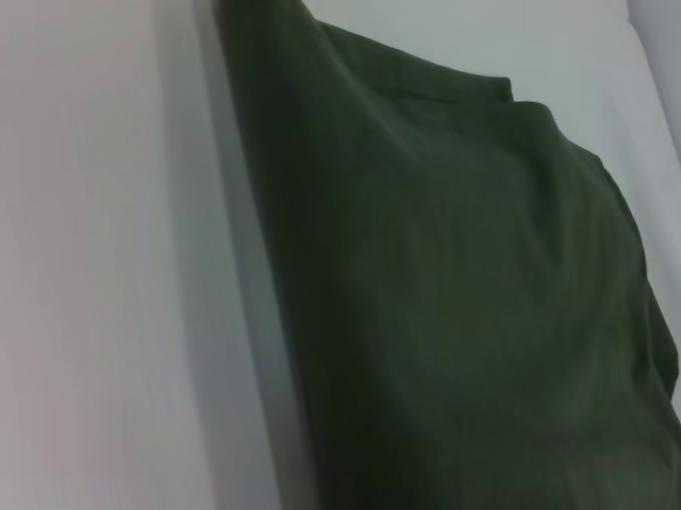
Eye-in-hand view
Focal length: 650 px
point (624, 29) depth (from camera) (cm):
68
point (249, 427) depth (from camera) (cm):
18
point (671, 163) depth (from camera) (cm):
68
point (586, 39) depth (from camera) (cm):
56
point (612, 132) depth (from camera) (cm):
55
